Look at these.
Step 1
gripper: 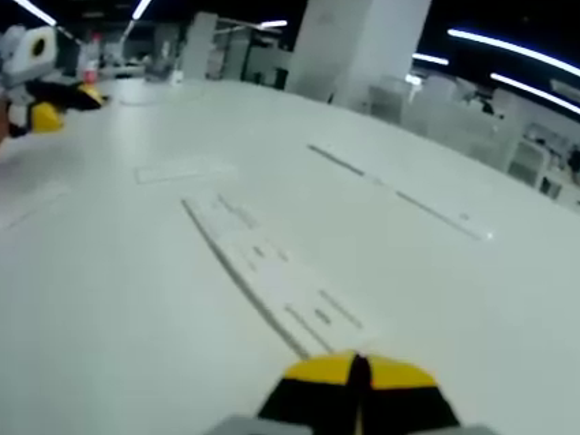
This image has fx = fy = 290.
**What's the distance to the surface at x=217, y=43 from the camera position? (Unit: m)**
around 4.77m

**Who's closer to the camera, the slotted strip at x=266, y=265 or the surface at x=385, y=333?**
the surface at x=385, y=333

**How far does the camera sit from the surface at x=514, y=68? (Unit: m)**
around 3.56m

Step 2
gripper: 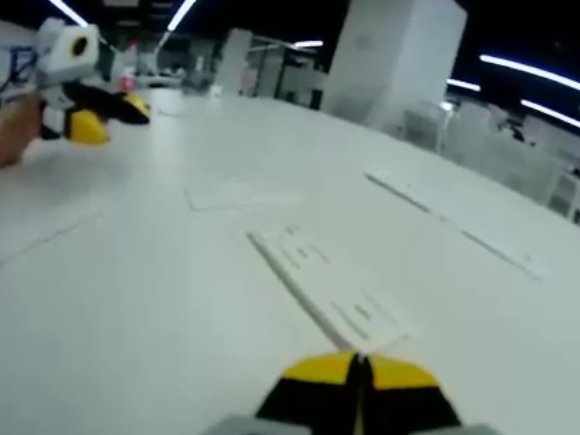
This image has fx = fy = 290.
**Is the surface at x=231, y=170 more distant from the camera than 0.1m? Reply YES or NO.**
YES

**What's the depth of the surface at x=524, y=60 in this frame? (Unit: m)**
around 2.79m

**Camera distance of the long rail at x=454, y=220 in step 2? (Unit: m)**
around 0.32m

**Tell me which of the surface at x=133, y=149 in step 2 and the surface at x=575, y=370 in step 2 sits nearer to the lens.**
the surface at x=575, y=370 in step 2

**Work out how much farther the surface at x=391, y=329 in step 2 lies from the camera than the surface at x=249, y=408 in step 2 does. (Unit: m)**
around 0.05m

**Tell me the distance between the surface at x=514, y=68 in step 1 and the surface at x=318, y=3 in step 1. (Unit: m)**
around 3.88m

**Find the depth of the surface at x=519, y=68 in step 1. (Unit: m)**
around 3.51m

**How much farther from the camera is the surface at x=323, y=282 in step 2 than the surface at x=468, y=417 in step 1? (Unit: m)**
0.08m

